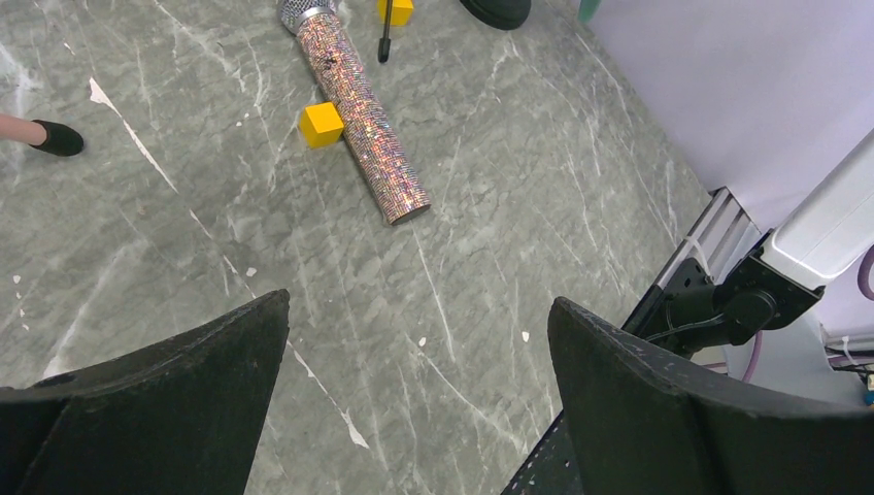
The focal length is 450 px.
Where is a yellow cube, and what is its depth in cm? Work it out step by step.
Position in the image: (320, 126)
Endpoints: (311, 105), (330, 144)
Apparent size = sqrt((330 - 311)**2 + (144 - 105)**2) = 43 px
Real size ~ 3.4 cm
Depth = focal length * real size / apparent size = 450 * 3.4 / 43 = 35.6 cm
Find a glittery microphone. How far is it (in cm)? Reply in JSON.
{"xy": [310, 21], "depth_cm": 36.8}
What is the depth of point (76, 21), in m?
0.319
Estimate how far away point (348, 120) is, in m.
0.364
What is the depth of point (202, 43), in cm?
35.8
